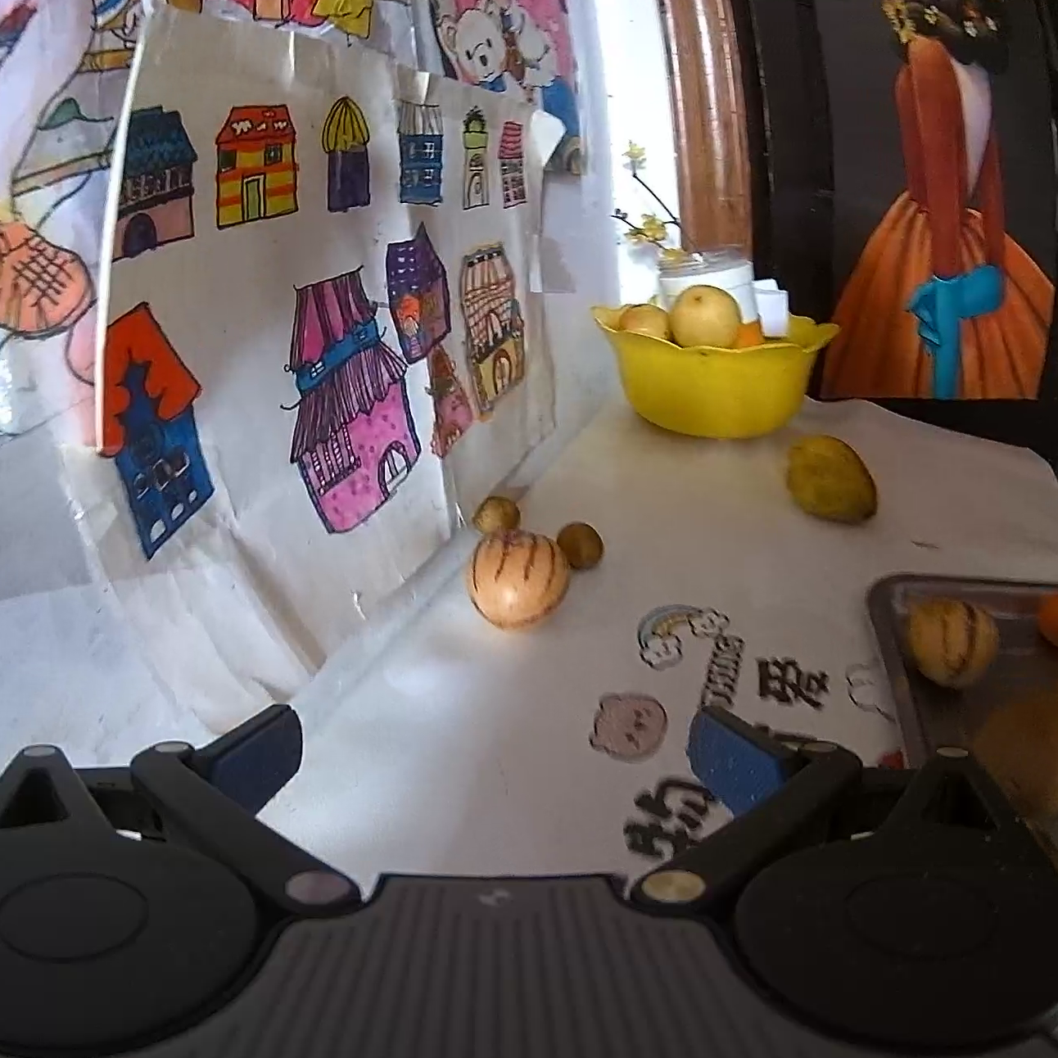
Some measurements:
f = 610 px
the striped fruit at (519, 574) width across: 5.0 cm
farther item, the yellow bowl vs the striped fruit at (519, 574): the yellow bowl
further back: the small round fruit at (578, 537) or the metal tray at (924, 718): the small round fruit
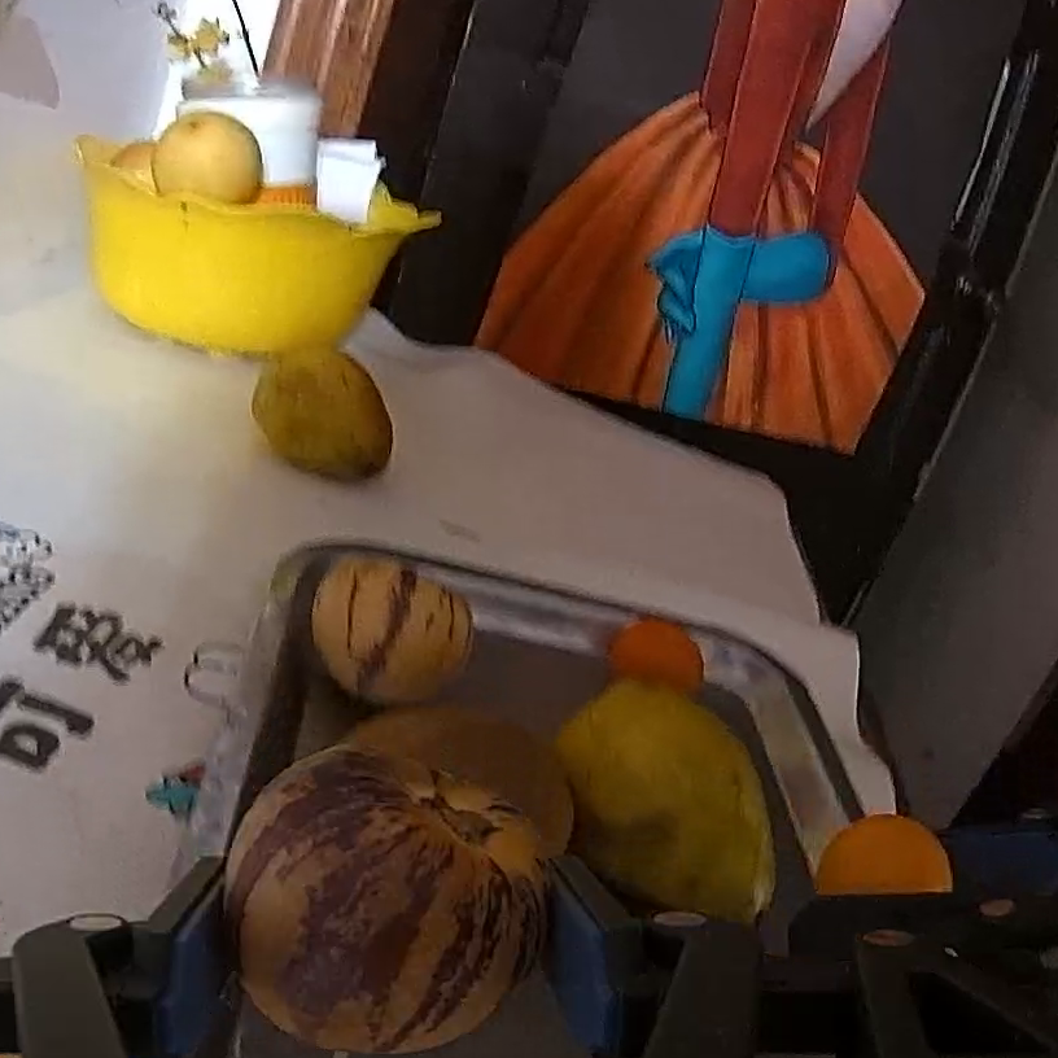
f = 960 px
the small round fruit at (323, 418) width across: 6.2 cm
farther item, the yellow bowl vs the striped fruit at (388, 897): the yellow bowl
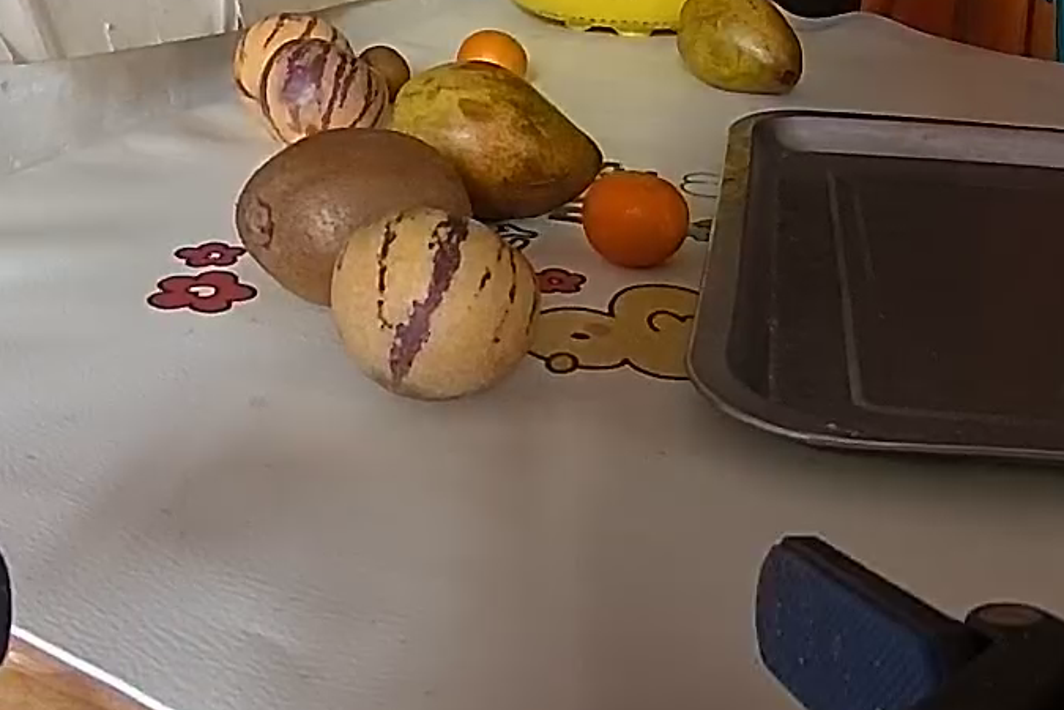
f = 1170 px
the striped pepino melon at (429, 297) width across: 4.6 cm
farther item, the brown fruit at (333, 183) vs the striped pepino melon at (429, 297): the brown fruit
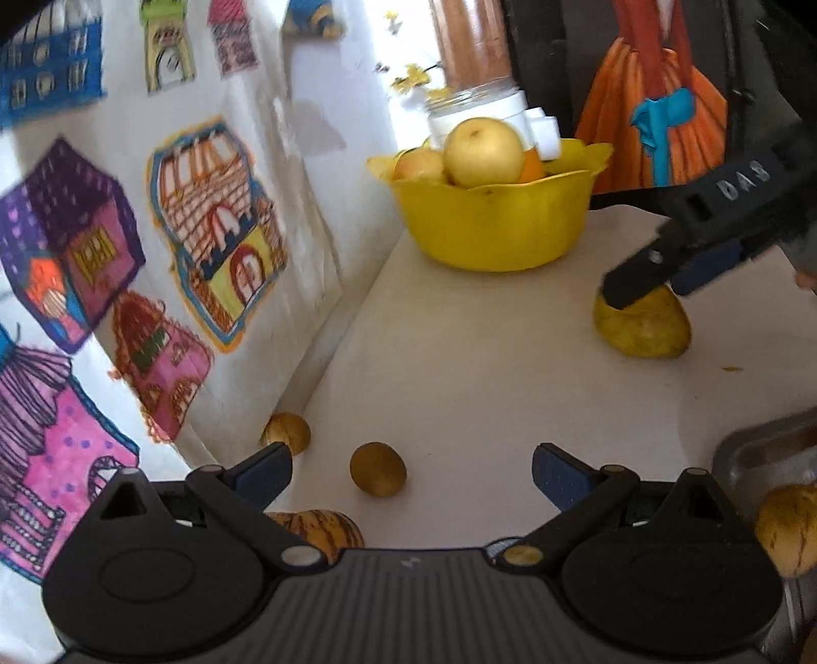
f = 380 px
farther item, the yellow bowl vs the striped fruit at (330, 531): the yellow bowl
